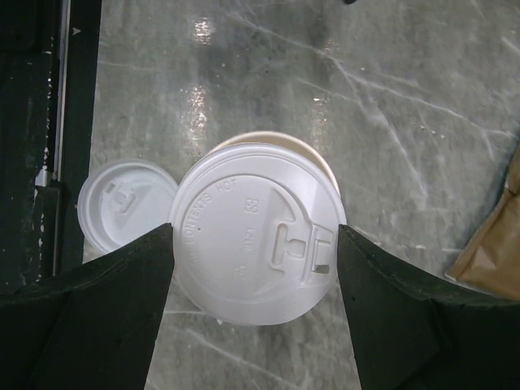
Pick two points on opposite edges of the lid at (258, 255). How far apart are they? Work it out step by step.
Physical size ≈ 8.1 cm
Edge pixels: (258, 144), (258, 324)
Size in pixels = 324 - 144 = 180 px
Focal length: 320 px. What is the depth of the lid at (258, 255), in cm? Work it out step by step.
Distance from the camera = focal length · physical size / size in pixels = 320 · 8.1 / 180 = 14.4 cm
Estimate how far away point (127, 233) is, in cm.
29.0
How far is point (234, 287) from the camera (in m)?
0.142
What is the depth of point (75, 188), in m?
0.303
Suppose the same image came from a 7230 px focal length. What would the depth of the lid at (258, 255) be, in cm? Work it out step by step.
Distance from the camera = focal length · physical size / size in pixels = 7230 · 8.1 / 180 = 325.4 cm
